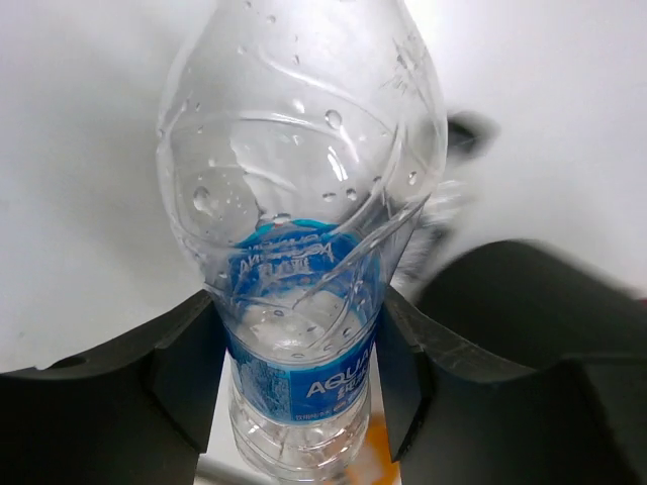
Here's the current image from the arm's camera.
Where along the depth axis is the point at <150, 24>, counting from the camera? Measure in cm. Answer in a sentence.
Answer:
The camera is 21.7 centimetres from the point at <150, 24>.
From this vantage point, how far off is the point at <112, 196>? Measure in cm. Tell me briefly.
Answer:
Maybe 25.7 centimetres.
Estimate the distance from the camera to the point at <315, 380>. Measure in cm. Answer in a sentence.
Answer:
Its depth is about 11.6 centimetres.
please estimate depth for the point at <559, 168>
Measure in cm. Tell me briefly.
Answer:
32.2 centimetres.
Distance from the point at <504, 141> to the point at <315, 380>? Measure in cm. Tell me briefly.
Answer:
Close to 26.1 centimetres.
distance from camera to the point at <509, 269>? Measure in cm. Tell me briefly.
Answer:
Roughly 30.7 centimetres.
